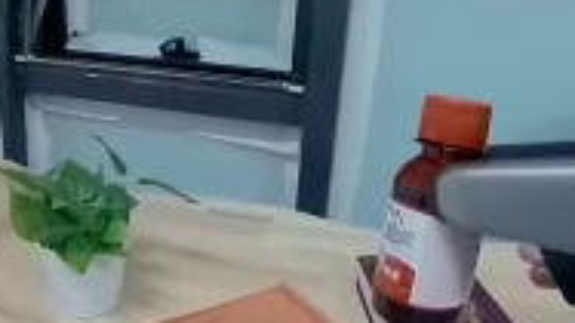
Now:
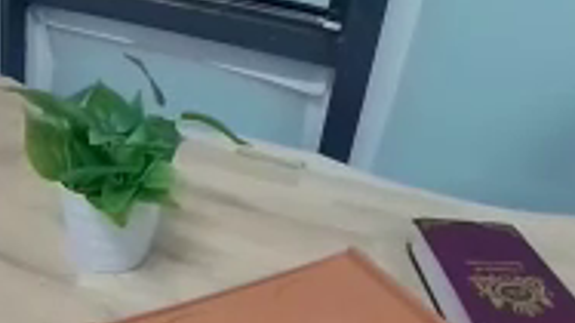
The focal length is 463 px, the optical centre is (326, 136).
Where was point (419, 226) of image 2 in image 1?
[362, 263]
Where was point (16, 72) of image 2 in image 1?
[19, 155]
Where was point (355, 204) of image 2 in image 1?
[313, 249]
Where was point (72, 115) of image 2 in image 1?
[45, 187]
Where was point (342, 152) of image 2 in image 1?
[319, 205]
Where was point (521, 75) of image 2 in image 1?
hidden
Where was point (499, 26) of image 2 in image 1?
[453, 70]
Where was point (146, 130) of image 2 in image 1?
[106, 196]
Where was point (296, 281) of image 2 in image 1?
[229, 312]
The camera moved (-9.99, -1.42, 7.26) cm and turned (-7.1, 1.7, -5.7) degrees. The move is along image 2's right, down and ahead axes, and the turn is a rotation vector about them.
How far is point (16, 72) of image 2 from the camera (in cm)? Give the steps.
Same point in image 1: (19, 155)
Lens distortion: too large to triangulate
Depth by eye ~ 115.1 cm
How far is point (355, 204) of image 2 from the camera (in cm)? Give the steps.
Same point in image 1: (313, 249)
Lens distortion: small
Corrected for the turn = (313, 249) rotated by (7.1, -1.7, 5.7) degrees = (292, 187)
Shift in x = 292 - 355 = -63 px
Pixels from centre = 292 - 326 = -34 px
Depth = (focal length * move right - pixels from centre * move ahead) / shift = (463 * (-9.99) - (-34) * 7.26) / (-63) = (-4625.37 - (-246.84)) / (-63) = -4378.53 / (-63) = 69.5 cm
